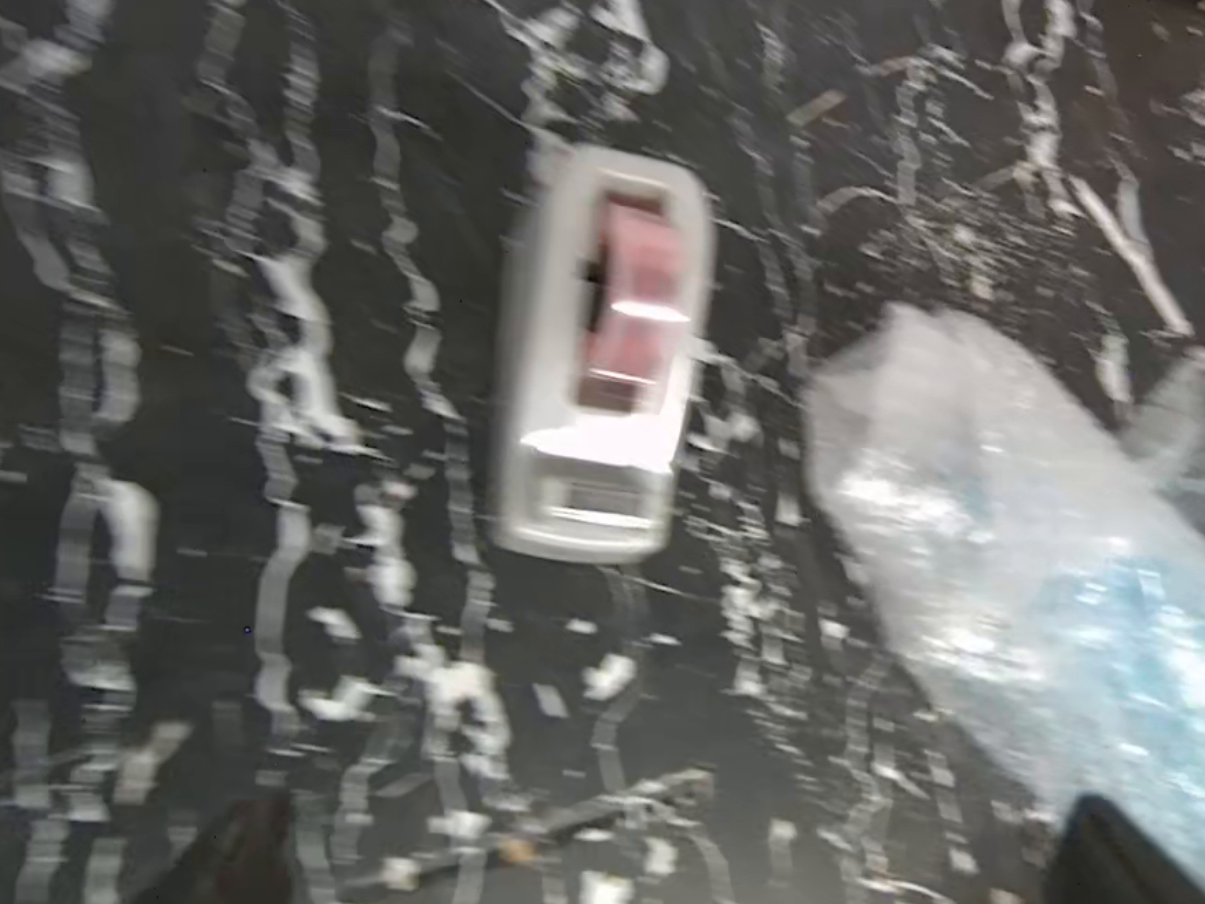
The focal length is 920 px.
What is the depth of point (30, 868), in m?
0.239
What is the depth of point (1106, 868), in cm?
9.2
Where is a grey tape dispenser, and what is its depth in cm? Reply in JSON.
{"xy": [612, 366], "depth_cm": 27.5}
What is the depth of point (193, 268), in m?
0.288
